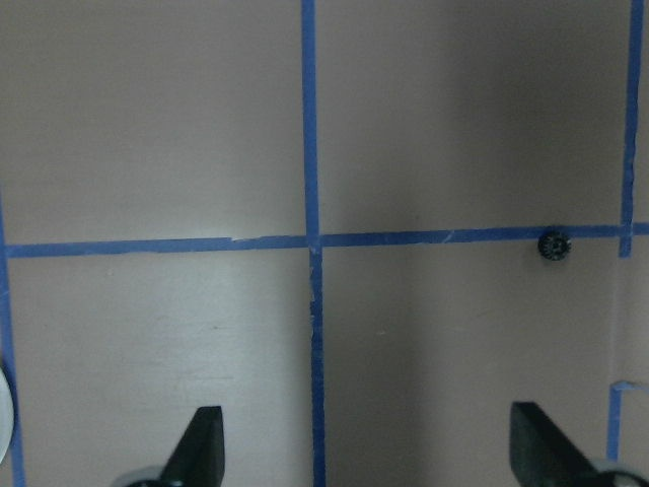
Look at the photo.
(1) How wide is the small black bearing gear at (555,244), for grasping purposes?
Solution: 2.4 cm
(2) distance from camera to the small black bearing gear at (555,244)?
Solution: 35.9 cm
